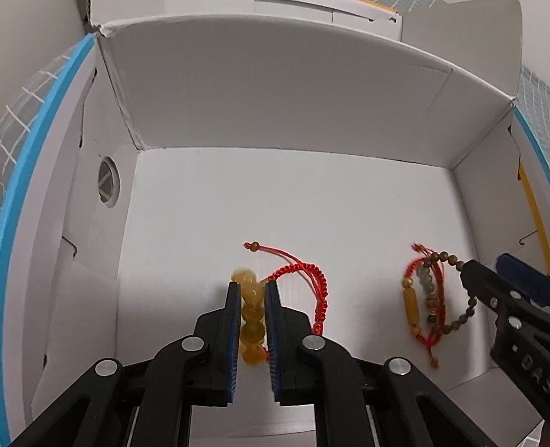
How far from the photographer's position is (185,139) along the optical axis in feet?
0.69

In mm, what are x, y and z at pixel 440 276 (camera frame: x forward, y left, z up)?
(211, -146, -45)

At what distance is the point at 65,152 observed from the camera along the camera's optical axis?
0.10 meters

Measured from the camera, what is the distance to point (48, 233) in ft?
0.28

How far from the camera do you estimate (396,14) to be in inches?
12.16

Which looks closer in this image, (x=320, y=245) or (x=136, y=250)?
(x=136, y=250)

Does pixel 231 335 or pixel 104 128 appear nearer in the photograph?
pixel 231 335

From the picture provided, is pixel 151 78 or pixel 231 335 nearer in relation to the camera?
pixel 231 335

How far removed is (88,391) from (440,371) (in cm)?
24.2

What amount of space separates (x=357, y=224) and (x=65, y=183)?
0.20 meters

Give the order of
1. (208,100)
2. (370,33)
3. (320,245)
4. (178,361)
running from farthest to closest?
(320,245) → (208,100) → (370,33) → (178,361)

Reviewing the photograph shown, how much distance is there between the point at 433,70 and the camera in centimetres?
15.4

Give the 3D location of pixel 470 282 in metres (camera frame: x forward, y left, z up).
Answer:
(0.139, -0.123, -0.036)

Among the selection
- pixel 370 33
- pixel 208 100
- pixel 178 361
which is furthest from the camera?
pixel 208 100

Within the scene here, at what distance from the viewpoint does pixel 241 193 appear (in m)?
0.21

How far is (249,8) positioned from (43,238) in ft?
1.18

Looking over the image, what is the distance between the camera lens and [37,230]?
0.254 ft

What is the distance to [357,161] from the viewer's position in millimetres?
244

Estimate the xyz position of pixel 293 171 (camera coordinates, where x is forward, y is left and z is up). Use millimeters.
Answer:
(226, -16, 43)

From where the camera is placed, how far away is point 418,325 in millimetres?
190

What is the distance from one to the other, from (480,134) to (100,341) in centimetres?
35.8

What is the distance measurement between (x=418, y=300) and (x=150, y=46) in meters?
0.26
